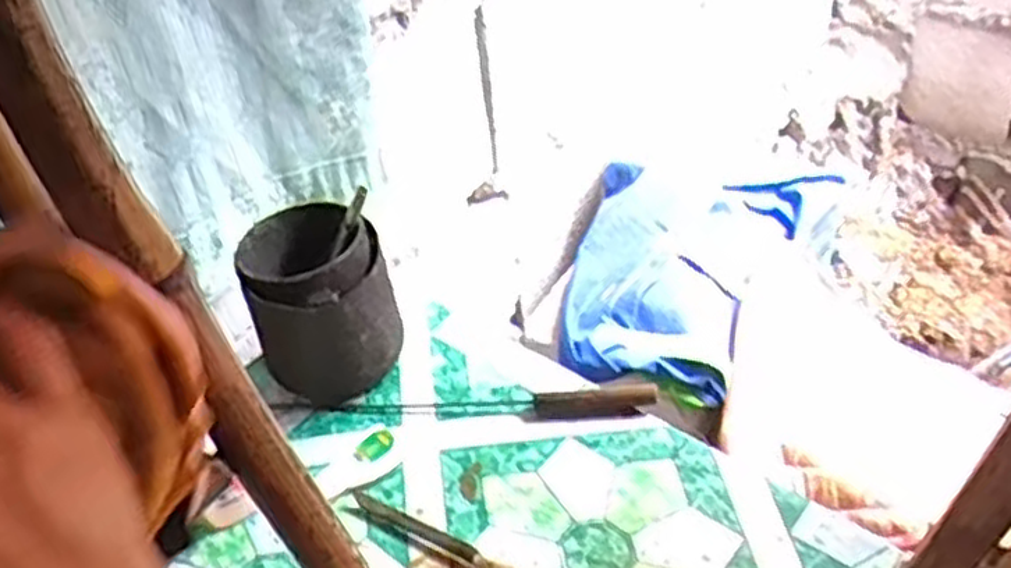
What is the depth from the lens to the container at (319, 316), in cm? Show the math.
Opposite edges: (291, 206), (354, 398)
True size across the line of sight: about 13.1 cm
Size in the image = sqrt((354 - 291)^2 + (398 - 206)^2) = 202 px
Focal length: about 910 px
Distance = focal length * true size / size in the image = 910 * 13.1 / 202 = 59.0 cm
